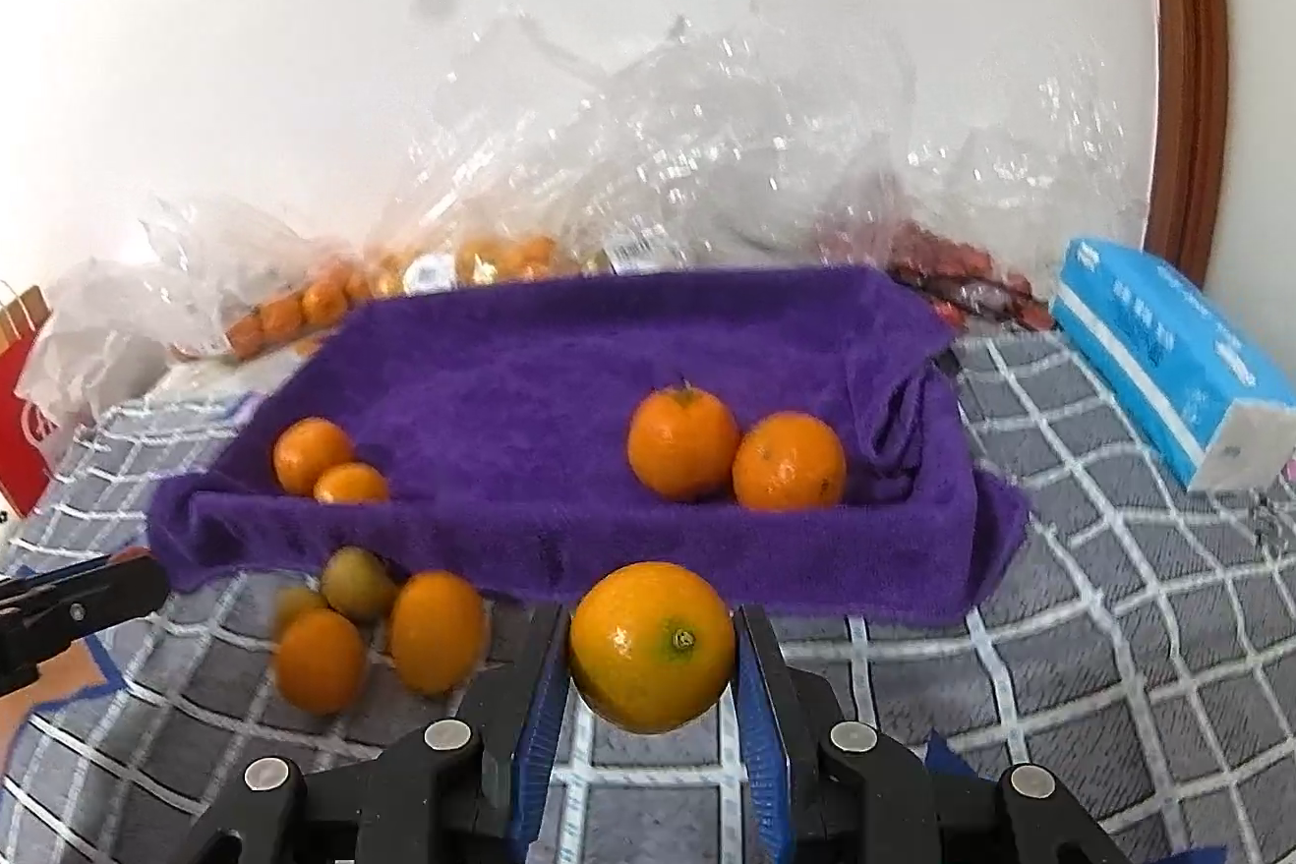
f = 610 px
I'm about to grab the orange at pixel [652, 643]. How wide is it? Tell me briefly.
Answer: I'd estimate 1.2 inches.
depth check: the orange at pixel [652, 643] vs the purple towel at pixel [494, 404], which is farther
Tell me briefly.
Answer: The purple towel, I'd say.
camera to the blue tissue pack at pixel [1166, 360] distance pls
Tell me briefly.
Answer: 7.9 inches.
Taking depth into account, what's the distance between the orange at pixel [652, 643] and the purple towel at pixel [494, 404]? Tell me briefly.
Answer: About 9.1 inches, straight-line.
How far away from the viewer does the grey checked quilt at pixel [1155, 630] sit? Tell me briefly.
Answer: The depth is 5.7 inches.
